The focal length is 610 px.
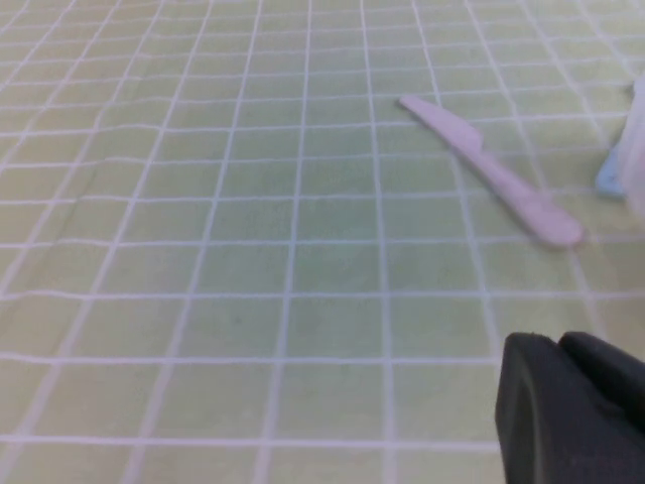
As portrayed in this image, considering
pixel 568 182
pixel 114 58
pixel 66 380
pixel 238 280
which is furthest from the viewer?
pixel 114 58

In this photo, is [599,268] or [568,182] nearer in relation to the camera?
[599,268]

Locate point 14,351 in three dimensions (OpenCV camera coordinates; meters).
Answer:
(-0.138, 0.046, 0.276)

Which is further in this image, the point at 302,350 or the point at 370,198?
the point at 370,198

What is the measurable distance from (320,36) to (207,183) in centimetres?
22.1

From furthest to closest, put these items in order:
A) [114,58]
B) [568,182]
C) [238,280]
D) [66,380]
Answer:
[114,58], [568,182], [238,280], [66,380]

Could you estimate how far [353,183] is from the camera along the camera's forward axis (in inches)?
14.33

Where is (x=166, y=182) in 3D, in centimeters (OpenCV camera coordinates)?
(-9.5, -4.0, 37.2)

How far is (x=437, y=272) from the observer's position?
1.003 feet

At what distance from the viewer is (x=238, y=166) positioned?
0.38 metres

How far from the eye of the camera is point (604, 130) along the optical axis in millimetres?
393

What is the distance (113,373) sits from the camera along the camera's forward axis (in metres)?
0.27

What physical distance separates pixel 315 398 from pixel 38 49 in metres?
0.43

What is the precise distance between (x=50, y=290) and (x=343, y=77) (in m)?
0.27

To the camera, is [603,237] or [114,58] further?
[114,58]

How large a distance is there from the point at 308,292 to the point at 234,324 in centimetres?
3.9

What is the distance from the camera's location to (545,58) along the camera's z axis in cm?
47.2

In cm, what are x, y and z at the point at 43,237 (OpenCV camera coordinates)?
(-15.3, -0.6, 33.6)

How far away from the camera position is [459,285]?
29.9 centimetres

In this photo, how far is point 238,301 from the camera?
295 mm

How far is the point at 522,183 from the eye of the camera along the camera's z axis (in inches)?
13.76

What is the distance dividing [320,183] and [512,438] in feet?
0.89

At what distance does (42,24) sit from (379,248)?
0.43 metres
